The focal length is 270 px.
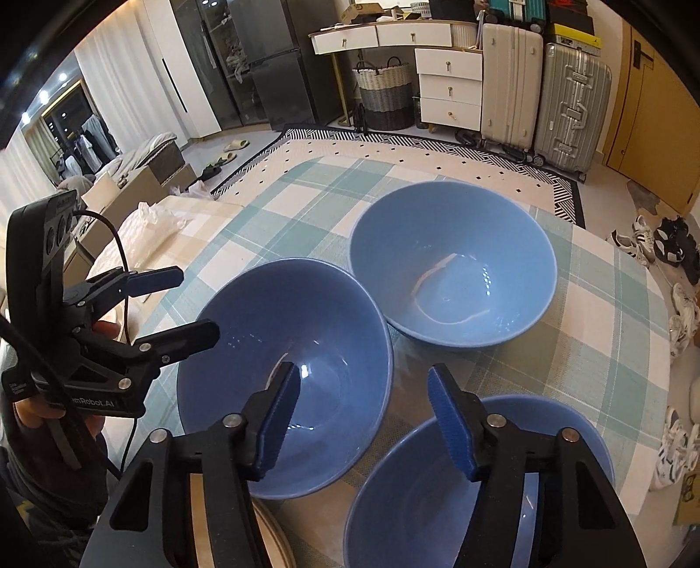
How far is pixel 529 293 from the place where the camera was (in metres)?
0.198

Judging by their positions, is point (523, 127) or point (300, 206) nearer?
point (300, 206)

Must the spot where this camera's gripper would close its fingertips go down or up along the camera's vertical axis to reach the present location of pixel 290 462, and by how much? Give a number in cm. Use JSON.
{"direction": "down", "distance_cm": 8.7}

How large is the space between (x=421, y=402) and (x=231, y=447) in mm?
189

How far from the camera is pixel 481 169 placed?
1.156m

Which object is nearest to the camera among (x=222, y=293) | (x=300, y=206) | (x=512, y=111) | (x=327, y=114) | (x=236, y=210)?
(x=222, y=293)

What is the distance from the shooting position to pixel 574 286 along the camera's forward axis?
9.89 inches

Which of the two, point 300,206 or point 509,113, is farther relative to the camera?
point 509,113

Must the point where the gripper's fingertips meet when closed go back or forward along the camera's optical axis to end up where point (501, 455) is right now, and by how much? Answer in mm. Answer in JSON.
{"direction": "back", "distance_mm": 71}

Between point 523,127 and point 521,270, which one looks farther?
point 523,127

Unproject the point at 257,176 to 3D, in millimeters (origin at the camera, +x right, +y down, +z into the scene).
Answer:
(-669, -792, 1489)

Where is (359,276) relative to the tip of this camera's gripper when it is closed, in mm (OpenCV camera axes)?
(-4, -55, 80)

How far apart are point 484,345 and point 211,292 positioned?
348mm

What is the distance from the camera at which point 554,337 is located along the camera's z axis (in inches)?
8.98

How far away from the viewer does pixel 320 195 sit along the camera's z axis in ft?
1.337

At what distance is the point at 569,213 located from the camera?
3.026ft

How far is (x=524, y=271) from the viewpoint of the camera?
21.2 cm

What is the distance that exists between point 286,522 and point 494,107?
1.703m

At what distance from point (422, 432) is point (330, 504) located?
0.126 m

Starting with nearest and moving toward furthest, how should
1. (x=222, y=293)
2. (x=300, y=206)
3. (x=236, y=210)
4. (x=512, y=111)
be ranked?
(x=222, y=293), (x=300, y=206), (x=236, y=210), (x=512, y=111)

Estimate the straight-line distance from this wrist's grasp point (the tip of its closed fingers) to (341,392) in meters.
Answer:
0.091

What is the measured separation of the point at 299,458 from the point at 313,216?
320 millimetres

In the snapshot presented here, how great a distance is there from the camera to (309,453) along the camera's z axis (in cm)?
18.1

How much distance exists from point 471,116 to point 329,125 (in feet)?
3.635

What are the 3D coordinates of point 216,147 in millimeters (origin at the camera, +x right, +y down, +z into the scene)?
(-1481, -1556, 2099)

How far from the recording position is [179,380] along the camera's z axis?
0.168m

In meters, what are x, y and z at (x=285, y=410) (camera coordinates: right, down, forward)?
(-0.029, 0.041, 0.092)
